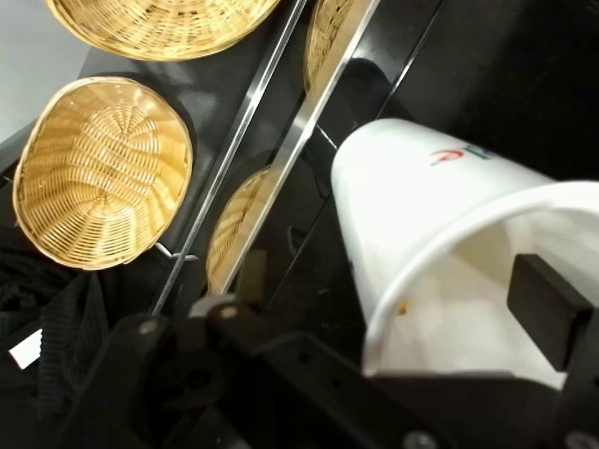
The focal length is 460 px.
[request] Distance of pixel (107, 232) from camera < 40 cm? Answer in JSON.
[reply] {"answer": false}
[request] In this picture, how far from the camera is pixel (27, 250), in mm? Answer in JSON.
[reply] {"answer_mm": 565}
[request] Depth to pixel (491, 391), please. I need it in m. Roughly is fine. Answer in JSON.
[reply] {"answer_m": 0.09}
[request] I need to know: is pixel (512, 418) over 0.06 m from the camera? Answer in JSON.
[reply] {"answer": true}
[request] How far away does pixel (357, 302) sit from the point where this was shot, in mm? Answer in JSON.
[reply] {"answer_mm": 285}
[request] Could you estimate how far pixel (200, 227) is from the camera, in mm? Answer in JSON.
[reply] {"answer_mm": 542}
